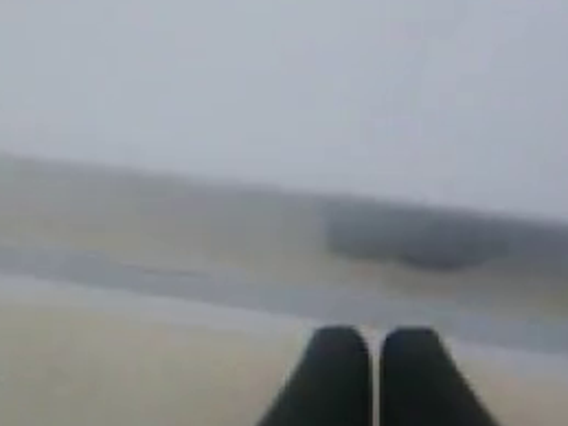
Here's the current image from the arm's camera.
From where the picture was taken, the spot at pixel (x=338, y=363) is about 0.106 m away.
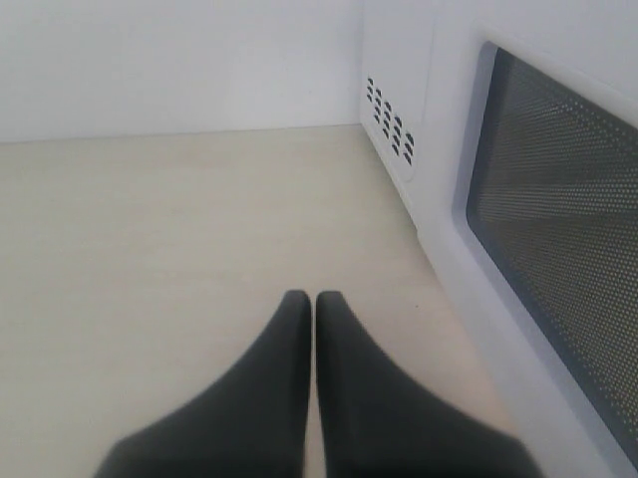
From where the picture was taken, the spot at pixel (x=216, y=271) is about 0.413 m away.
